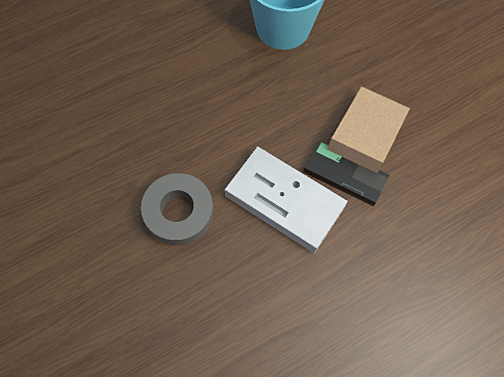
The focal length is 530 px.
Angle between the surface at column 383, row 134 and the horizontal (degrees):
8
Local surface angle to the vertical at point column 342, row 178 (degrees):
89
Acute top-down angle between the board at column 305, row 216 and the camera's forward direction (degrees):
58
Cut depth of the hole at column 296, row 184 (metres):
0.011
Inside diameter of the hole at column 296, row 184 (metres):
0.007
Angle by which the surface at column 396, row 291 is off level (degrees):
0
